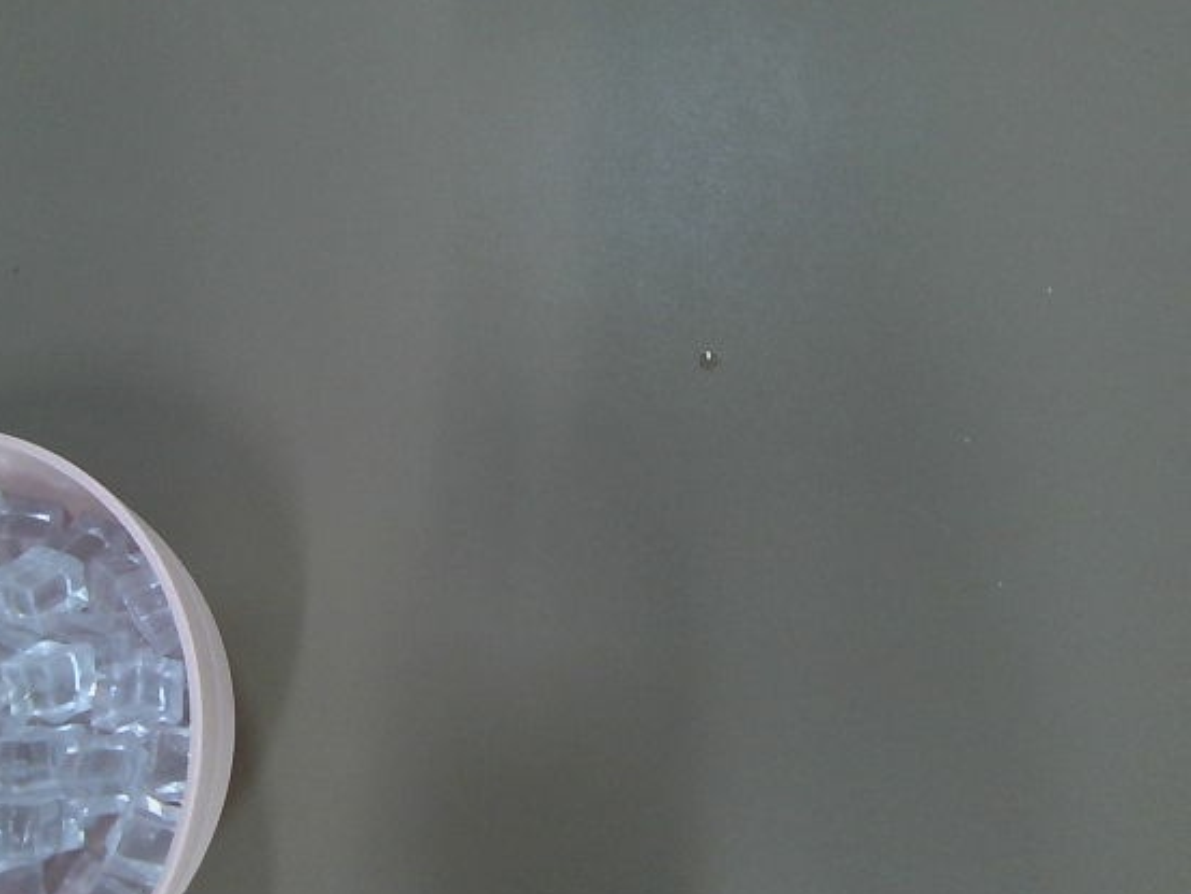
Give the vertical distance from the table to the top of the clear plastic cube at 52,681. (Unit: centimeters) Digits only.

6.7

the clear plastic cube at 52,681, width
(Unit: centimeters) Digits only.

3.1

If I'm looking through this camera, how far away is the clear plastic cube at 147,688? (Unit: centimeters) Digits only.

33.5

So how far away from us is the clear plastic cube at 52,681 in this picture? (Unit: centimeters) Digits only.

33.7

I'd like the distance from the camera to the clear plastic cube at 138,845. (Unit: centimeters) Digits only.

32.0

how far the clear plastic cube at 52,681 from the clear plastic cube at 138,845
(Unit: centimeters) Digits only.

6.3

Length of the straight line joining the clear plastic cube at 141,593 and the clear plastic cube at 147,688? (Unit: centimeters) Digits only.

3.3

